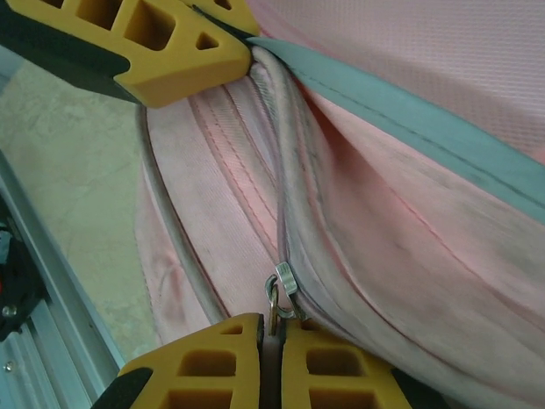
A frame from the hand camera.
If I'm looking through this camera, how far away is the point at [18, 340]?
Close to 0.334 m.
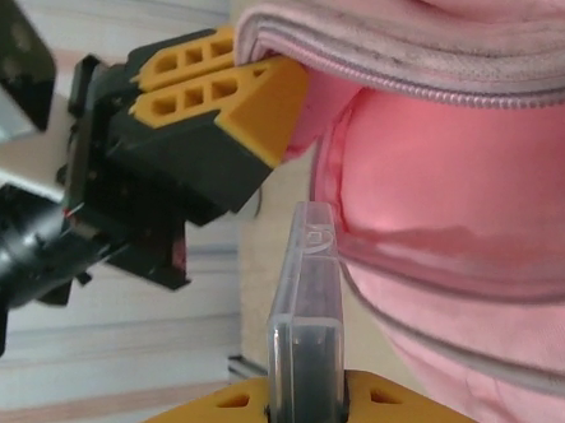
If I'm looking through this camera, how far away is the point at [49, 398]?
Close to 0.710 m.
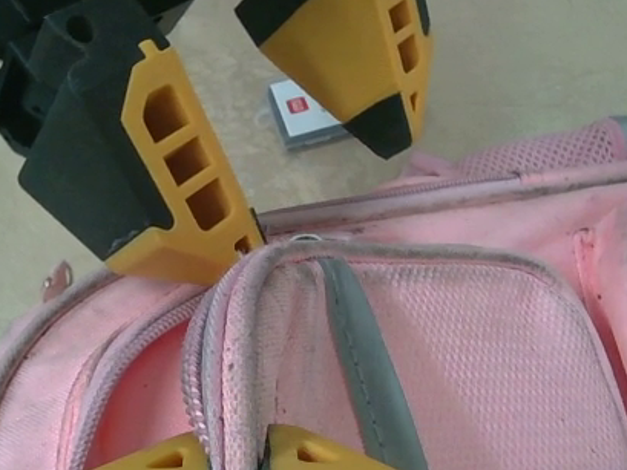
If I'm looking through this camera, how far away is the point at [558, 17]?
Close to 0.416 m.
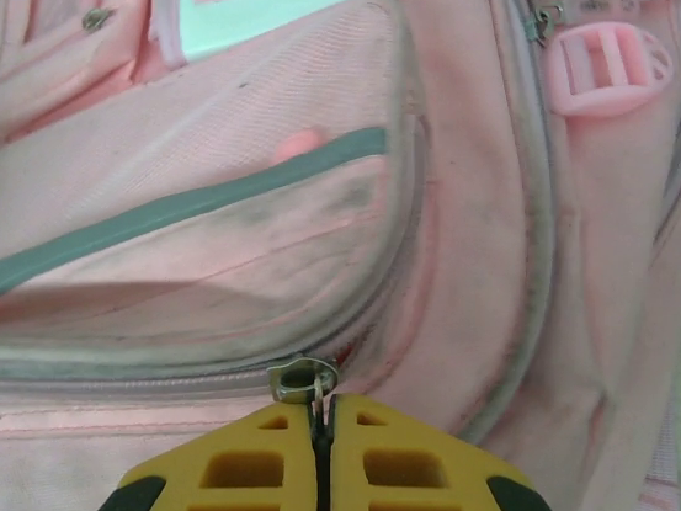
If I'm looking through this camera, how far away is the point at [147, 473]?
Close to 0.064 m.
